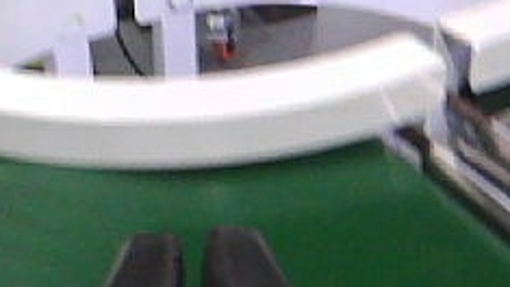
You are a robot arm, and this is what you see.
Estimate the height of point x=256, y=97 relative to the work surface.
4.0 cm.
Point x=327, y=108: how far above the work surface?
3.4 cm.
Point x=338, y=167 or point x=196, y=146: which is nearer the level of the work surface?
Point x=338, y=167.
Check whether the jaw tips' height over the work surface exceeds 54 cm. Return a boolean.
False.
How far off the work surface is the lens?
35.1 cm.
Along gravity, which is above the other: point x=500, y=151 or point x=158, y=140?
Point x=158, y=140.
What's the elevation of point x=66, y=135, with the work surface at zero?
2.7 cm.
